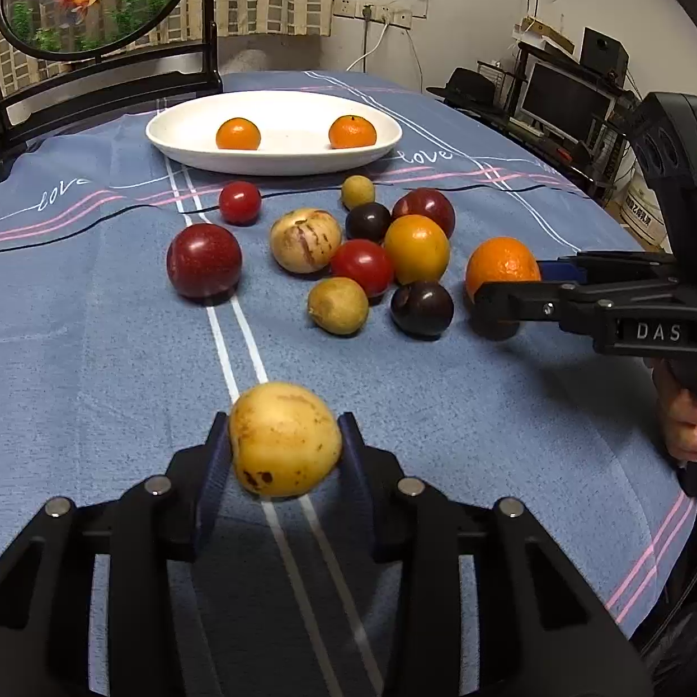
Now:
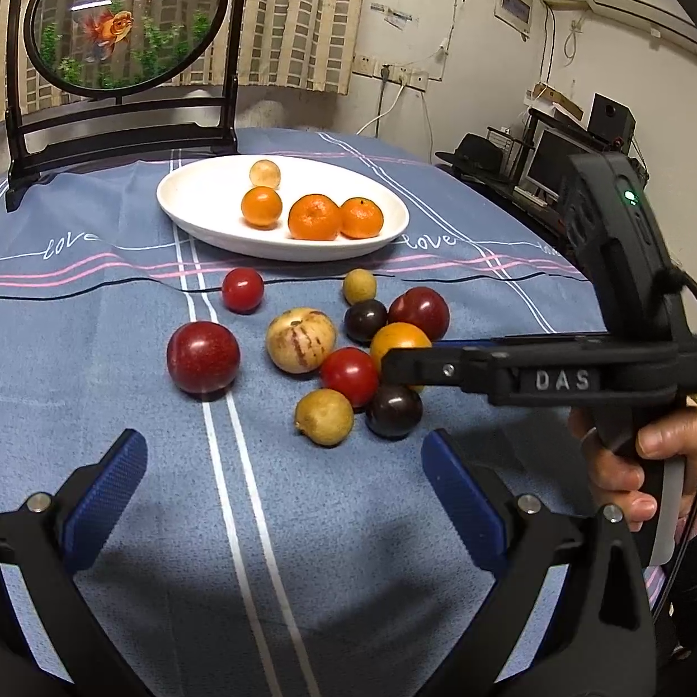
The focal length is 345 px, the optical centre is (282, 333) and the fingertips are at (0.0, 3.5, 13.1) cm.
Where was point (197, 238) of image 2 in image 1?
[190, 166]
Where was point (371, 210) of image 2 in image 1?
[362, 125]
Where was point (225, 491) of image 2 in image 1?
[235, 390]
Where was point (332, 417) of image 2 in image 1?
[349, 298]
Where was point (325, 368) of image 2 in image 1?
[335, 262]
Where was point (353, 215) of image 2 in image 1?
[345, 130]
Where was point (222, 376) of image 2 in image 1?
[225, 274]
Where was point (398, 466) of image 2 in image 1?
[418, 354]
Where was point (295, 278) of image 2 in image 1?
[292, 190]
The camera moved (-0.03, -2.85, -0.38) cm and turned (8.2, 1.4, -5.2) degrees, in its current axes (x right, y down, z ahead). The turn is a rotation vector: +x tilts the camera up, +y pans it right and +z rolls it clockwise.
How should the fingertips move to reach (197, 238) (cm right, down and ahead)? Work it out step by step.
Same point in image 1: (190, 166)
Lens distortion: too large to triangulate
Depth by eye ≈ 26.4 cm
Right of the camera ≈ -6.9 cm
Down from the camera ≈ -7.7 cm
Offset = (right, down, depth) - fingertips = (-6.9, -7.7, 26.4) - (0.0, 3.5, 13.1) = (-6.9, -11.2, 13.3) cm
Between the fingers? no
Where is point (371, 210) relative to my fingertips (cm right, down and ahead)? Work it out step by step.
Same point in image 1: (362, 125)
Lens distortion: too large to triangulate
Depth by eye ≈ 29.4 cm
Right of the camera ≈ 8.1 cm
Down from the camera ≈ -11.3 cm
Offset = (right, down, depth) - fingertips = (8.1, -11.3, 29.4) - (0.0, 3.5, 13.1) = (8.1, -14.8, 16.3) cm
Between the fingers? no
